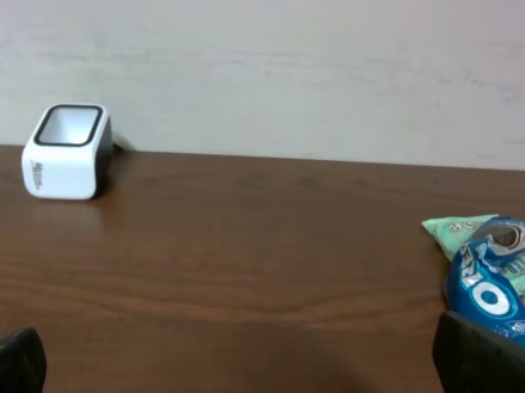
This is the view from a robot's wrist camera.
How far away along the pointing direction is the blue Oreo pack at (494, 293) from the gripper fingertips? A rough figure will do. 18 centimetres
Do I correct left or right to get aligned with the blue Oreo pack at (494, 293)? Right
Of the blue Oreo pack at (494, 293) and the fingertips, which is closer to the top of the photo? The blue Oreo pack at (494, 293)
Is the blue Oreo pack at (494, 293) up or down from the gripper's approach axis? Down
